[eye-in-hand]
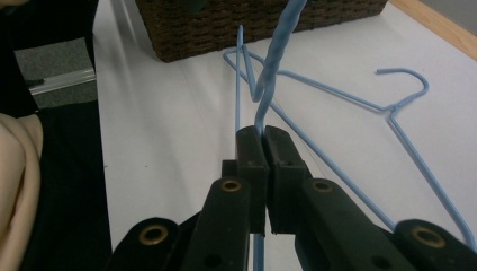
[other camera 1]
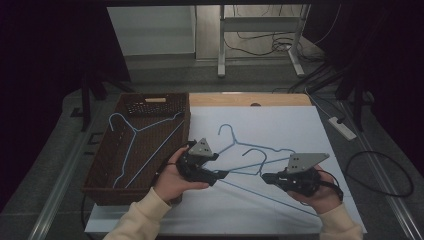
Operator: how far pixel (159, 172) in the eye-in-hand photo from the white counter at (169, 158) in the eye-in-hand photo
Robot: 0.7 in
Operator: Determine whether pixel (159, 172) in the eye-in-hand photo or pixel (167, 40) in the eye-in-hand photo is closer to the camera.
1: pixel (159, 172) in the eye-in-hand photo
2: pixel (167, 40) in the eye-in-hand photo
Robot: 1
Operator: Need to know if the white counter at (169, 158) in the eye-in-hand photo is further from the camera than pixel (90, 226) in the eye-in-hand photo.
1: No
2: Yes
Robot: 1
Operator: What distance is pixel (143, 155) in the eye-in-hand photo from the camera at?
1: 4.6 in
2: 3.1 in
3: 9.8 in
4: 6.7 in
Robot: 3
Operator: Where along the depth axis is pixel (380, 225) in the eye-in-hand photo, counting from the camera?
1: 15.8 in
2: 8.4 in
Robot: 2
